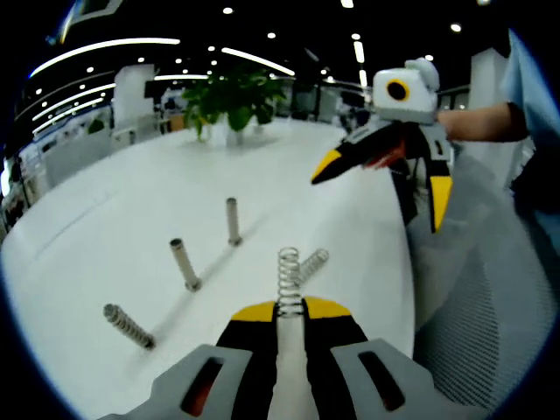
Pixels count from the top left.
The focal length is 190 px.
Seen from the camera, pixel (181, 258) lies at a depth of 13.2 cm.
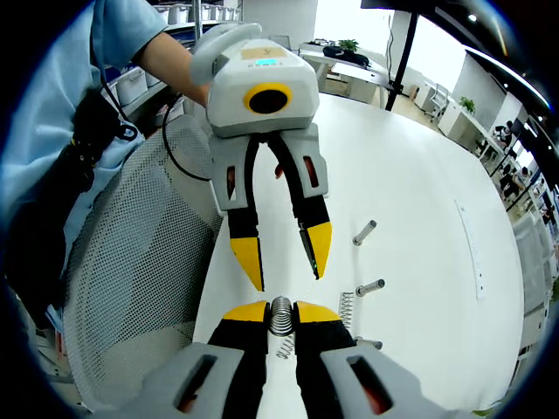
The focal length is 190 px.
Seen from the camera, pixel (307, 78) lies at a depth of 8.1 cm.
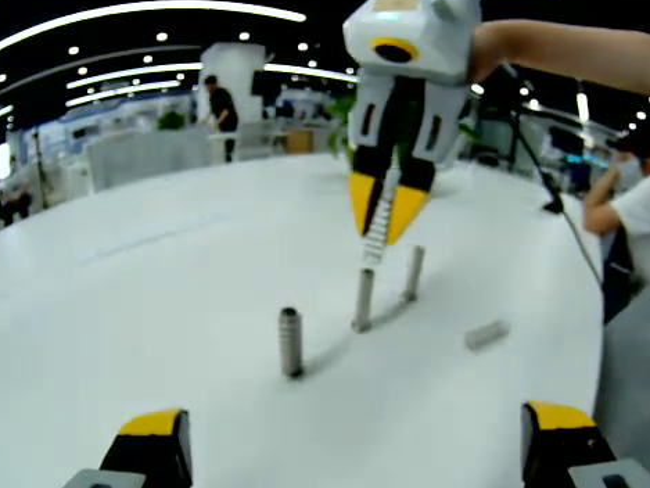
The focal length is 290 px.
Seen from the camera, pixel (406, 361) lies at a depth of 21.5 cm.
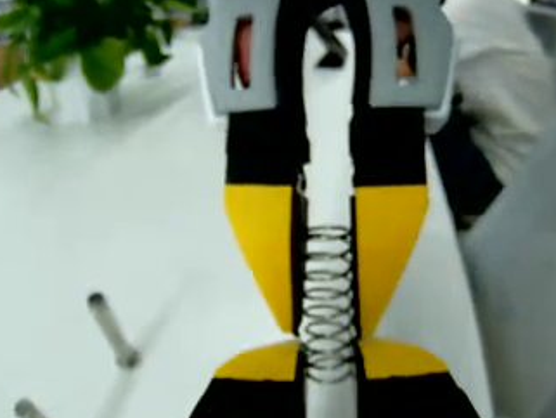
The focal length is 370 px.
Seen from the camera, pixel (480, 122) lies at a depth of 86.3 cm.
